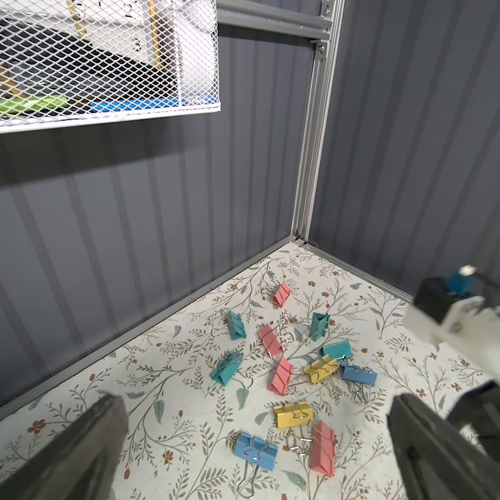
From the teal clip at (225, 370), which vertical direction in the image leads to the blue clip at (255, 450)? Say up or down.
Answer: Down
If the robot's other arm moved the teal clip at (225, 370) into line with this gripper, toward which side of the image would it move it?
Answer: Right
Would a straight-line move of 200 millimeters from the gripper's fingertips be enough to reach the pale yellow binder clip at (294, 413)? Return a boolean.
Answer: False
